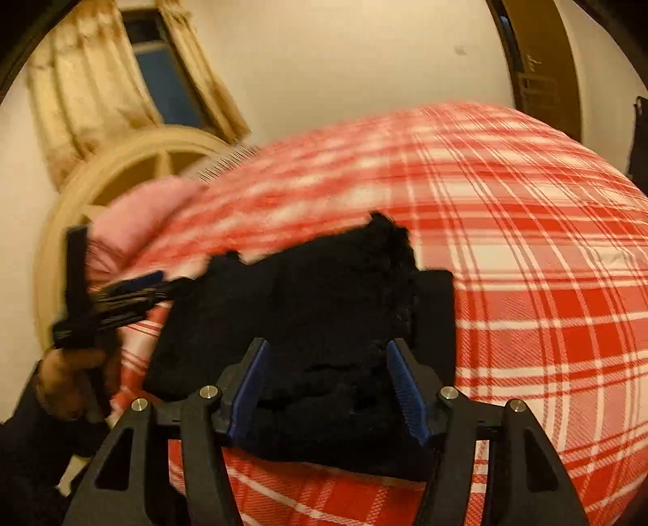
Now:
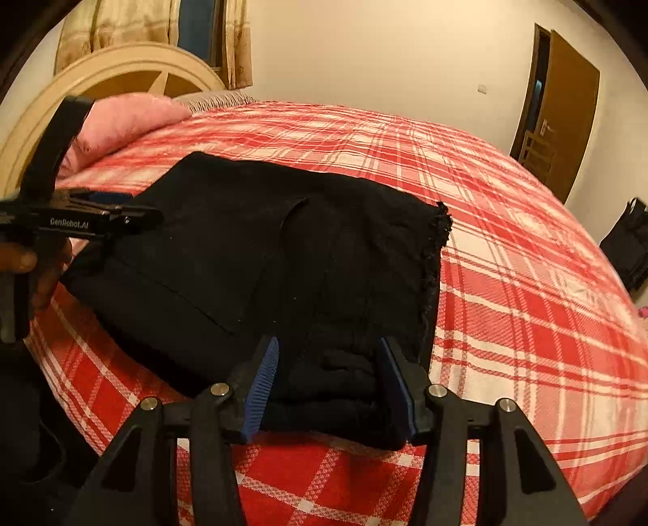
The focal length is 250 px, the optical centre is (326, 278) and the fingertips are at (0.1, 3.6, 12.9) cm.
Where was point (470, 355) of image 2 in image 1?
[495, 388]
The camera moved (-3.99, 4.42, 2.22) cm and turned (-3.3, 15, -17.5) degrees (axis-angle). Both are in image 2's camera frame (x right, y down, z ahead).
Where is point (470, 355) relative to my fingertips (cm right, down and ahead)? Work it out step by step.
In image 1: (495, 388)
Lens distortion: too large to triangulate
Estimated depth ≈ 13.7 cm
Right of the camera ≈ 9.3 cm
Down from the camera ≈ 5.0 cm
Offset = (right, down, depth) − fingertips = (9.3, 5.0, 13.7) − (0.1, 3.6, 12.9) = (9.2, 1.4, 0.8) cm
Is that point where the fingertips would close? no
